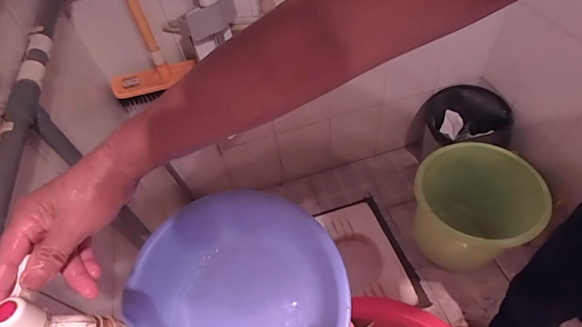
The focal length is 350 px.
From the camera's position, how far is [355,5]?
0.269 m

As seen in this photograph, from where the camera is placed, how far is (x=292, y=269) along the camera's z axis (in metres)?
0.636

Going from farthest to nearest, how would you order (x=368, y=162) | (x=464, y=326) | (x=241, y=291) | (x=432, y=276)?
(x=368, y=162) → (x=432, y=276) → (x=464, y=326) → (x=241, y=291)

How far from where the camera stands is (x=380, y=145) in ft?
4.764

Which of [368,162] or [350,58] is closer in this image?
[350,58]

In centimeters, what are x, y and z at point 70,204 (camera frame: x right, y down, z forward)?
(-17.7, 3.3, 28.0)

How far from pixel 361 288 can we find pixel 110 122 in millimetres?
910

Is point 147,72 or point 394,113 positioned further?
point 394,113

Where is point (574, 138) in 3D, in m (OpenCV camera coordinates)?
(0.850, -0.074, 1.048)

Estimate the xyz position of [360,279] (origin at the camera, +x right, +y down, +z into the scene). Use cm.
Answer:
(23.2, 39.0, 117.5)

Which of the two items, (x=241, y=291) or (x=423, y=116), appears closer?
(x=241, y=291)

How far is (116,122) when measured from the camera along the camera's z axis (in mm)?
933

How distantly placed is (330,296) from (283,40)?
0.404 metres

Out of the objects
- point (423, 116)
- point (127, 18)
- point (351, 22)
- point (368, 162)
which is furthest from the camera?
point (368, 162)

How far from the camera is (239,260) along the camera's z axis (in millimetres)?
648

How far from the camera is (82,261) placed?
1.042ft

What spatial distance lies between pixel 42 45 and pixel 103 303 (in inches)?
17.28

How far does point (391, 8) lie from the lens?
10.16 inches

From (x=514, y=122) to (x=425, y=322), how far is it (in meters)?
0.695

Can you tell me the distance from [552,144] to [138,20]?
1215 millimetres

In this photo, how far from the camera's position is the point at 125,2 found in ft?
2.466

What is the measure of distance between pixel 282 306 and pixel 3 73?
0.555m

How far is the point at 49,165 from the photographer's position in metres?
0.528
